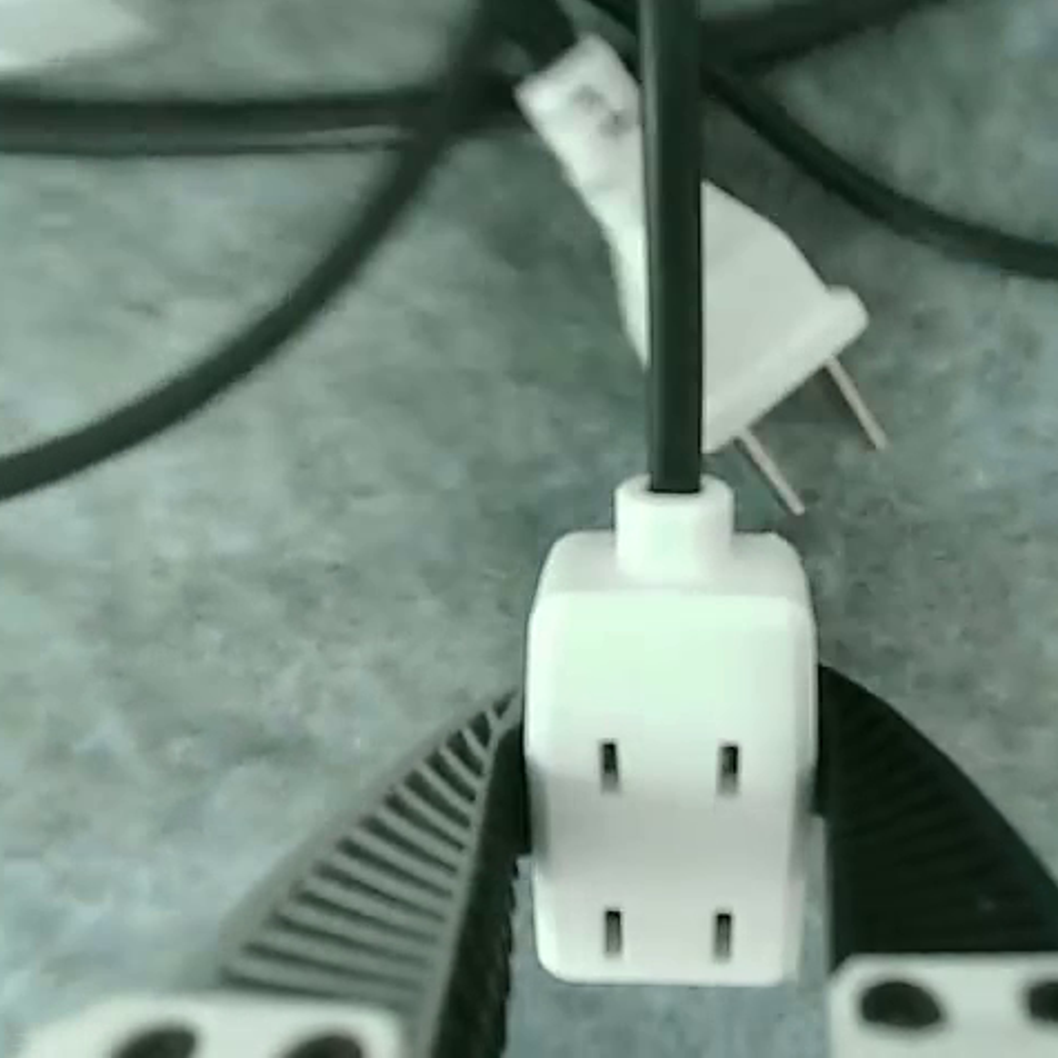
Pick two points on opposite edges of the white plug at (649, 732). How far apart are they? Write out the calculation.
True size: about 2.9 cm
Edge pixels: (525, 732), (814, 732)
Size in pixels = 814 - 525 = 289 px
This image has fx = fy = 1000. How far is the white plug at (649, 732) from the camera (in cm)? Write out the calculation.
Distance = focal length * true size / size in pixels = 1000 * 2.9 / 289 = 10.0 cm
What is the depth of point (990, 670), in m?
0.133
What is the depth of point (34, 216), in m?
0.111
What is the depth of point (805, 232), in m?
0.114
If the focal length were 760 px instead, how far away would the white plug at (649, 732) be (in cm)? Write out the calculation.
Distance = focal length * true size / size in pixels = 760 * 2.9 / 289 = 7.6 cm
